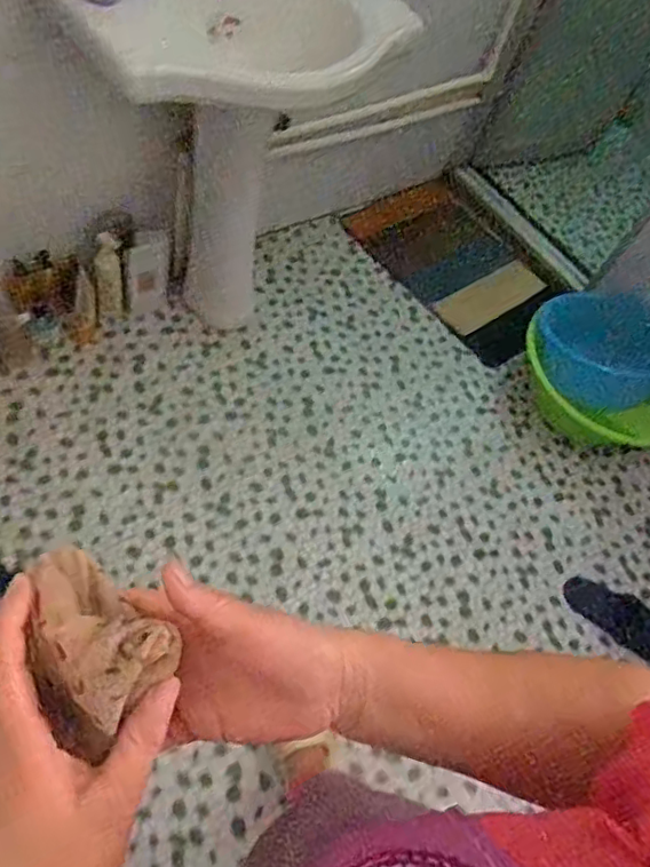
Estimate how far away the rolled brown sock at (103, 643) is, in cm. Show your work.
Edge pixels: (28, 568), (165, 682)
Real size: about 8.4 cm
Apparent size = sqrt((165 - 28)^2 + (682 - 568)^2) = 178 px
Focal length: about 660 px
Depth = focal length * real size / apparent size = 660 * 8.4 / 178 = 31.1 cm
